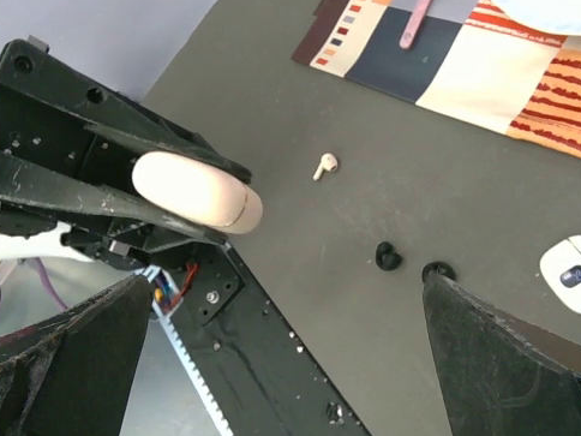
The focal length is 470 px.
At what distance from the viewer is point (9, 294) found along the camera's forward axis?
2.462ft

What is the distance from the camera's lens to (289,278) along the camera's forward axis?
1.584ft

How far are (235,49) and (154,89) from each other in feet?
0.491

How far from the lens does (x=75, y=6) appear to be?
2.005 ft

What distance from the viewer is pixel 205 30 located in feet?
2.146

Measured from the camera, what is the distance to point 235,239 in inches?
20.98

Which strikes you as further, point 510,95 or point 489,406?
point 510,95

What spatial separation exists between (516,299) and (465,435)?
28.6 centimetres

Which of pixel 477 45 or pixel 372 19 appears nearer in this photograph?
pixel 477 45

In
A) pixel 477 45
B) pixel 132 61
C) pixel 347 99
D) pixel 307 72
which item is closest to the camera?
pixel 477 45

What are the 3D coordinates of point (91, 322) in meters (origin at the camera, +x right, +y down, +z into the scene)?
(-0.044, 0.023, 0.105)

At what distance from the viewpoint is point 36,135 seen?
0.746 feet

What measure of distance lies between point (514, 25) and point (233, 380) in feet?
1.419

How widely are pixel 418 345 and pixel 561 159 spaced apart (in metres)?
0.192

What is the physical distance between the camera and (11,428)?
0.076 metres

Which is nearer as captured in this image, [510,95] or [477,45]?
[510,95]

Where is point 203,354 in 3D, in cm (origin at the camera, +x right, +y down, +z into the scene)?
(-9.4, 14.9, 51.1)

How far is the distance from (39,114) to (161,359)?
15.12 inches

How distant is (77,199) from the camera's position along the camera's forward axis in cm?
21.1

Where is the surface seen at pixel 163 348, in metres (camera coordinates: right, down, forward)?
(-0.147, 0.152, 0.546)

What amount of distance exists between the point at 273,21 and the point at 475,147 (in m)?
0.315

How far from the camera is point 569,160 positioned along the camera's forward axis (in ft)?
1.210

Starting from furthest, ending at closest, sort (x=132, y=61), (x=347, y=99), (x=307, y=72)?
(x=132, y=61) > (x=307, y=72) > (x=347, y=99)
